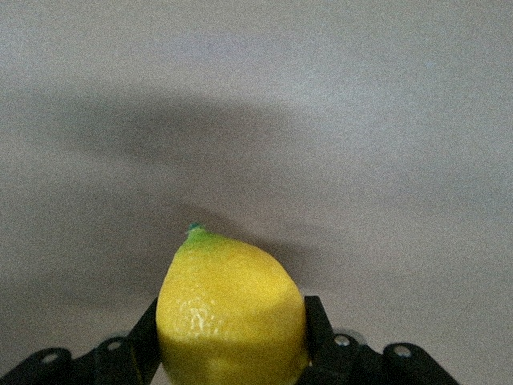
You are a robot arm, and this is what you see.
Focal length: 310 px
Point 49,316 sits 19.8 centimeters from the camera.
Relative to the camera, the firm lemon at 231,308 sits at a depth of 11.6 centimeters.
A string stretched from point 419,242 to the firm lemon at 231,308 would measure 13.1 centimeters.
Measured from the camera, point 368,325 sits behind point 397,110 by 3.1 centimeters.
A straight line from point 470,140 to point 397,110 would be 4.7 centimeters long.
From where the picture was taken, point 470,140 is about 17.5 centimeters away.
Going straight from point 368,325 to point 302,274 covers 5.8 centimeters.
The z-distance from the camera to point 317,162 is 17.7 centimeters.
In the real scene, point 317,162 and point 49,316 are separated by 19.5 centimeters, point to point.
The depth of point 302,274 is 19.3 centimeters.
